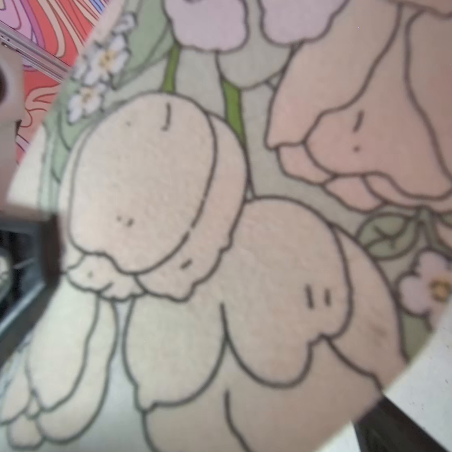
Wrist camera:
Q1. Q: lateral offset of the tulip-and-rabbit coaster seen at [261, 161] from the end effector's fingertips. [centimetres]
A1. right by 0.8 cm

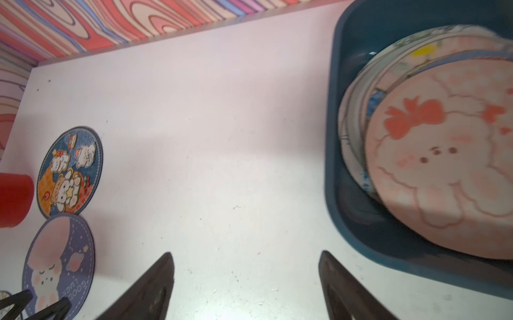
Q2. Q: lateral offset of the blue cartoon coaster seen at [68, 178] from the end effector's fingertips. [centimetres]
A2. left by 36.0 cm

